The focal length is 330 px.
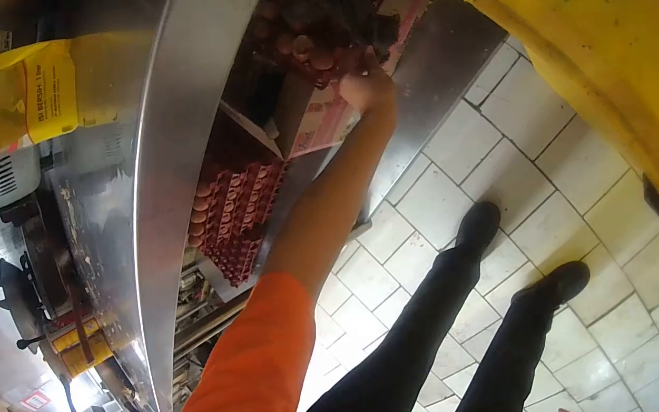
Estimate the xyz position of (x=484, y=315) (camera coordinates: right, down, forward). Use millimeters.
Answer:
(508, 353, 934)

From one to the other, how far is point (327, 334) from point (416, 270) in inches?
23.49

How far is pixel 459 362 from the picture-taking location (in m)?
1.043

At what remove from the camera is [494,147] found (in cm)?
78.8

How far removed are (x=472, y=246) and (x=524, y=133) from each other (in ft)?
1.174

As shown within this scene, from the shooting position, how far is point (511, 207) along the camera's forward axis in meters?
0.802

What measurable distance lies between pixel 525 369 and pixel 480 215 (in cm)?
47.2

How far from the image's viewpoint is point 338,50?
0.499m

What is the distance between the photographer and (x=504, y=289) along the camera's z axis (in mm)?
881

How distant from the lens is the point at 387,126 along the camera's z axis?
385 mm

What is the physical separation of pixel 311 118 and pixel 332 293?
2.841 feet

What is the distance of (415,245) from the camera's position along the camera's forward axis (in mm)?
1027

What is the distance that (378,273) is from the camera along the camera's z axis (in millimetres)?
1140

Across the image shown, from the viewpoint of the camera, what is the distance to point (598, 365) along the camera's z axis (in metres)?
0.709

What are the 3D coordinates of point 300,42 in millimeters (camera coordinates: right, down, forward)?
(-56, -296, 534)

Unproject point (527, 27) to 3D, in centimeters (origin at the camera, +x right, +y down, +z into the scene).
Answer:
(14.0, -13.6, 17.9)

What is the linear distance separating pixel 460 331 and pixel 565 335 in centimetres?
38.2
